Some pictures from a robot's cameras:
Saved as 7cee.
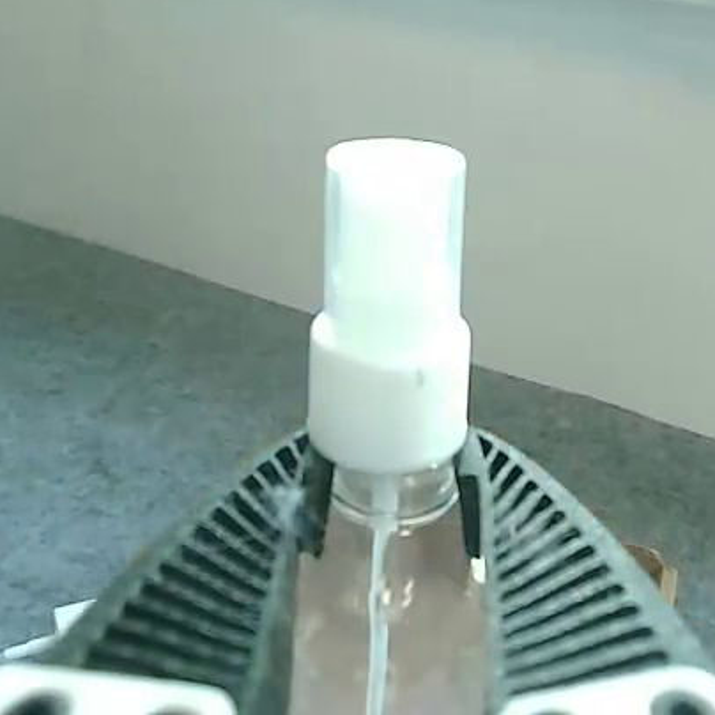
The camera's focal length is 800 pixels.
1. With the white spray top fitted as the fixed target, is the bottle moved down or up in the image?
up
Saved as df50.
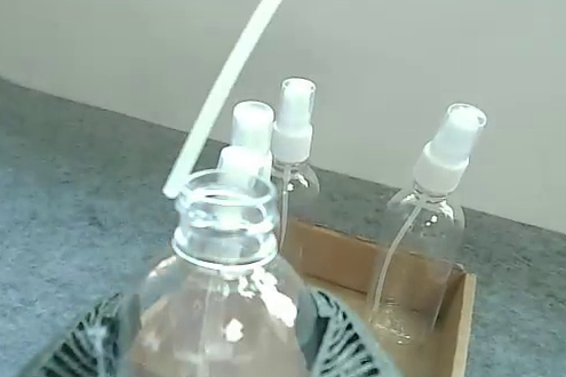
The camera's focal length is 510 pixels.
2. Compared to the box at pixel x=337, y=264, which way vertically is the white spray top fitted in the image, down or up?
up
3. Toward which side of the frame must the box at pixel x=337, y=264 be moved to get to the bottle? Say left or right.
right
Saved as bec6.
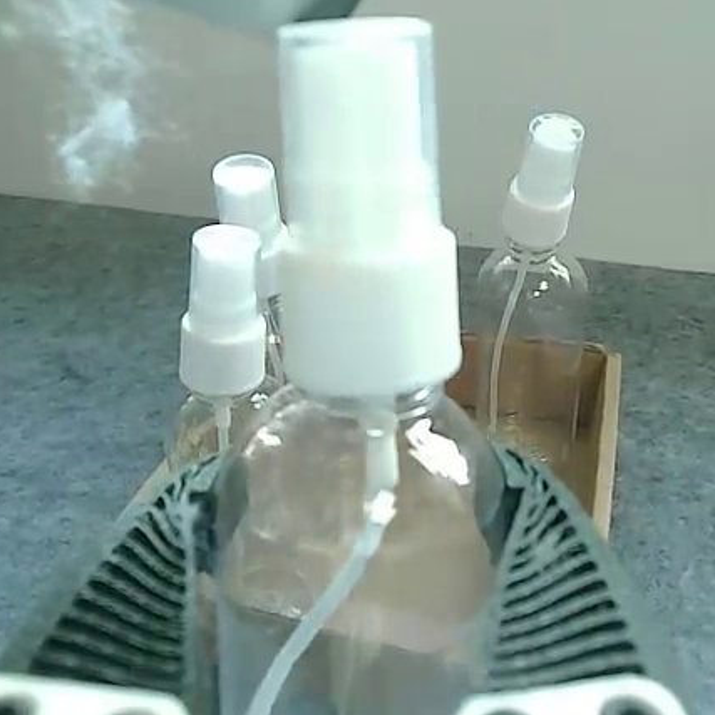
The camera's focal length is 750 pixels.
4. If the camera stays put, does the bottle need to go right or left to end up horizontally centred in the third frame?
left
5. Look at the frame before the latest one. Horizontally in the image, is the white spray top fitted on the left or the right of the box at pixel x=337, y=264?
right
